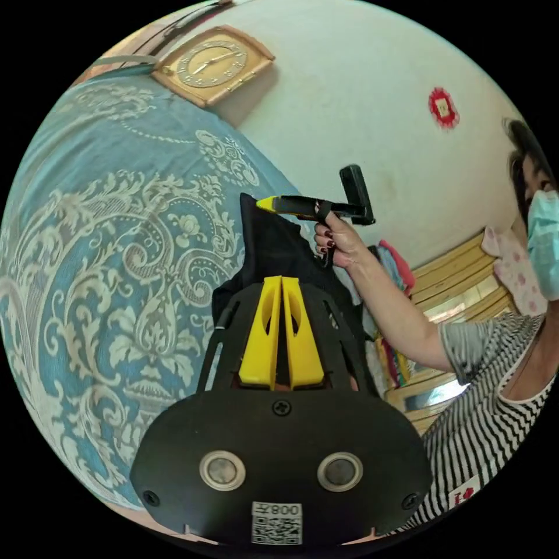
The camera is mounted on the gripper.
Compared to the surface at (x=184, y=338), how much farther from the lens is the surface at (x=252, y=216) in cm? With the surface at (x=184, y=338) set to zero depth, the surface at (x=252, y=216) sits at 15.6 centimetres.
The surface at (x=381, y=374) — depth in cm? In camera coordinates, the surface at (x=381, y=374) has a depth of 69.7 centimetres.
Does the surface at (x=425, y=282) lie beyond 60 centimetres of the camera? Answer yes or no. yes
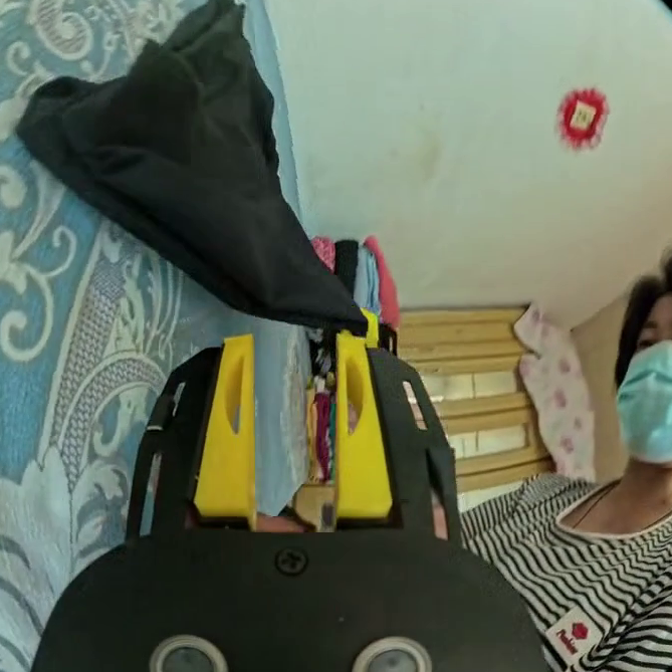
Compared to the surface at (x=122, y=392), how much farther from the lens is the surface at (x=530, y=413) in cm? With the surface at (x=122, y=392) set to zero depth, the surface at (x=530, y=413) sits at 157.9 centimetres.
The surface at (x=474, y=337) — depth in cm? In camera coordinates, the surface at (x=474, y=337) has a depth of 186.8 centimetres.
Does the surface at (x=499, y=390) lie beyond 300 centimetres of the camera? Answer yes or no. no
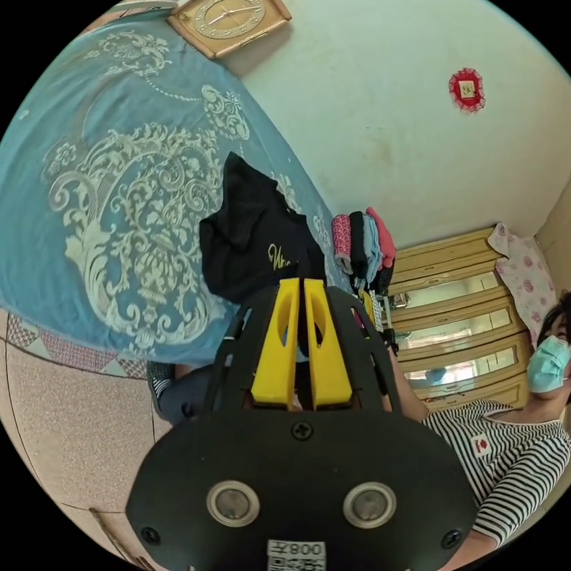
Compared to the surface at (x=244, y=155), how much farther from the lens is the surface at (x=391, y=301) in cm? With the surface at (x=244, y=155) set to zero depth, the surface at (x=391, y=301) sits at 118.1 centimetres.
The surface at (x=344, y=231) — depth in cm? In camera coordinates, the surface at (x=344, y=231) has a depth of 116.1 centimetres.
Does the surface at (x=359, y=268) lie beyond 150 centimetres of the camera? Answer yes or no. no
